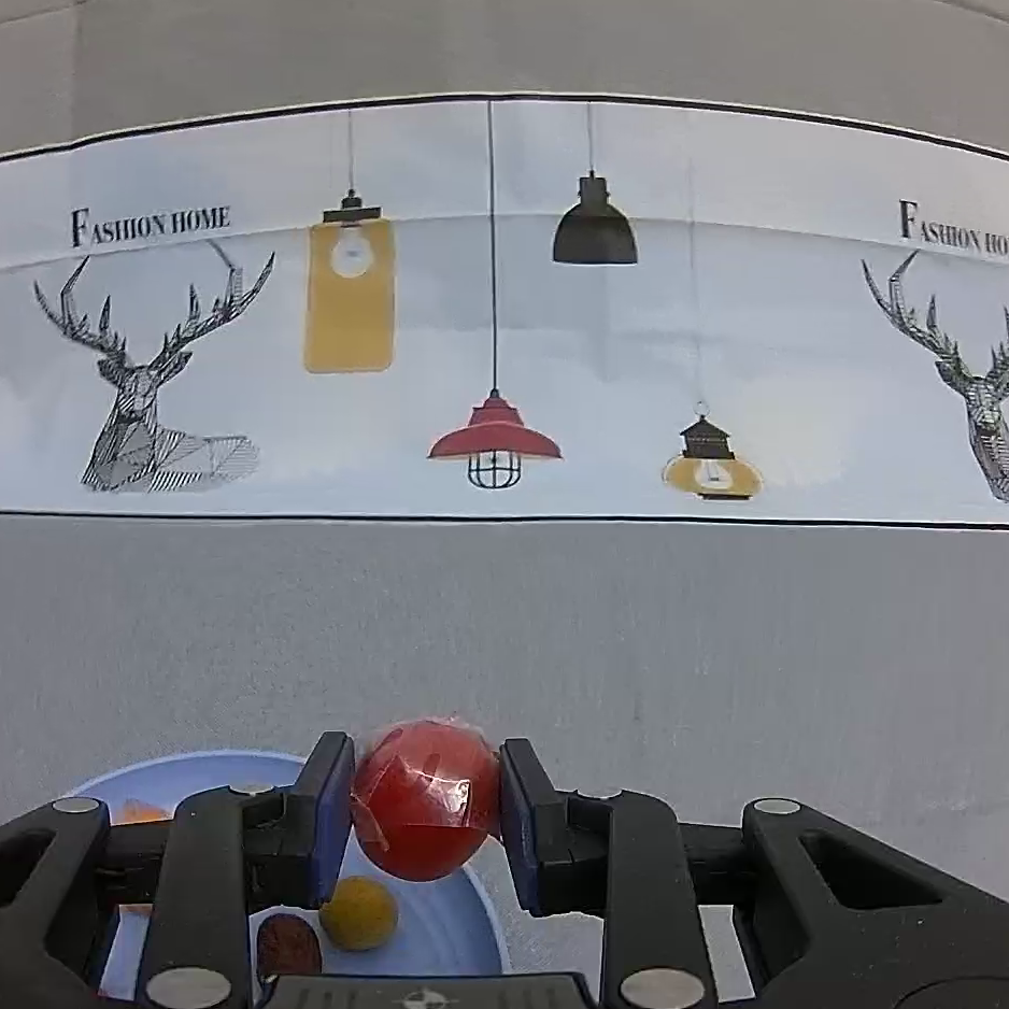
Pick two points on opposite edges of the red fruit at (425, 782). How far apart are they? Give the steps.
Actual size ≈ 2.8 cm
Opposite edges: (425, 720), (425, 880)
Apparent size = 880 − 720 = 160 px
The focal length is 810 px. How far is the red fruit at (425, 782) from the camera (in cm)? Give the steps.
Depth = focal length × actual size ÷ apparent size = 810 × 2.8 ÷ 160 = 14.2 cm
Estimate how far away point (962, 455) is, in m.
0.465
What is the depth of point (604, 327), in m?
0.505
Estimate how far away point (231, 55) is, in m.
0.483
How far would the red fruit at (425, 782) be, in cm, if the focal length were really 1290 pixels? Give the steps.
Depth = focal length × actual size ÷ apparent size = 1290 × 2.8 ÷ 160 = 22.6 cm
